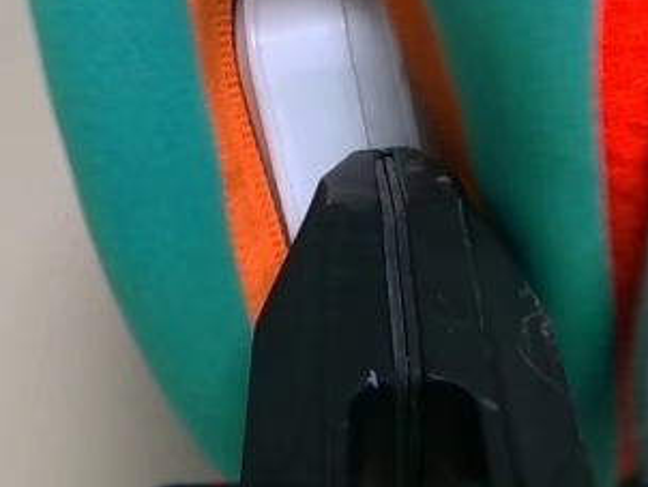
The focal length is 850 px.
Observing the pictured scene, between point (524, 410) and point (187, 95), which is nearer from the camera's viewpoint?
point (524, 410)

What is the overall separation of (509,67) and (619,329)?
0.035 m

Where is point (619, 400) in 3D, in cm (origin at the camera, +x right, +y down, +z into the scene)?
(3.6, 1.9, 10.5)

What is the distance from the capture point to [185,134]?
122 mm

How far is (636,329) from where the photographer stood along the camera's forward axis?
102mm

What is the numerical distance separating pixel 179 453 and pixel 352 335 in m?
0.199

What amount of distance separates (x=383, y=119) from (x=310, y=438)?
2.27 inches

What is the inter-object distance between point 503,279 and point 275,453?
0.032m

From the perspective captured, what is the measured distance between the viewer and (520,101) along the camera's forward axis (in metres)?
0.105

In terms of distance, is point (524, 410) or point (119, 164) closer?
point (524, 410)

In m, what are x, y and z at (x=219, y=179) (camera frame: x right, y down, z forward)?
(-0.015, -0.010, 0.124)

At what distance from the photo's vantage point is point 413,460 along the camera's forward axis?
79 millimetres

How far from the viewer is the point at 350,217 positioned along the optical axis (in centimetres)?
10.0

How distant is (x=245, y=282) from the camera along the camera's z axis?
12.4 cm

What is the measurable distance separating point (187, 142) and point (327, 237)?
1.38 inches

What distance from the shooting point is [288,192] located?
122 mm

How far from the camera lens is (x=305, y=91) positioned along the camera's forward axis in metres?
0.122

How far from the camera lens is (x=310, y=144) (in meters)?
0.121

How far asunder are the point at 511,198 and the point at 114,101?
0.057m

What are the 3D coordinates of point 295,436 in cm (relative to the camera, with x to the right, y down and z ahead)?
(-0.2, 1.6, 7.5)
